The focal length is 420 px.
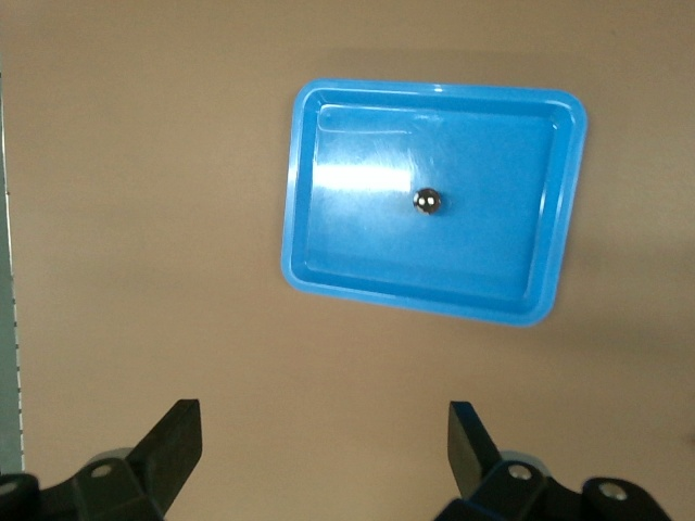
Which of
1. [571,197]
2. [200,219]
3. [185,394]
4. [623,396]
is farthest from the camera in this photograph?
[185,394]

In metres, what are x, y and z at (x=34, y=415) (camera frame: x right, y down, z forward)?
(-0.546, 0.259, 0.719)

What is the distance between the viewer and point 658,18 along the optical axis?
1.461 ft

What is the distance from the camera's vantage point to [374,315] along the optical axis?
1.839ft

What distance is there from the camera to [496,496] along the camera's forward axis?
3.73 inches

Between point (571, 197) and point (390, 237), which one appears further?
point (390, 237)

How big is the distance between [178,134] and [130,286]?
241 millimetres

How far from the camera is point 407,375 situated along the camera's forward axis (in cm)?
56.3

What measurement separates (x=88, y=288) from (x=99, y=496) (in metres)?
0.667

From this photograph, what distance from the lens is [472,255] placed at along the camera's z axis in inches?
20.51

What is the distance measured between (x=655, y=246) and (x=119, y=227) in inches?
28.01

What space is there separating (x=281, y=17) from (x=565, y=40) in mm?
340

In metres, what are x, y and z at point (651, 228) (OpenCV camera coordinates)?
(0.341, -0.042, 0.474)

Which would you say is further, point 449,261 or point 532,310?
point 449,261

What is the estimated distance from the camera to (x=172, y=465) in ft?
0.417

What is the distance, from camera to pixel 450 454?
0.494 feet

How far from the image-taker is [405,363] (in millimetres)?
560
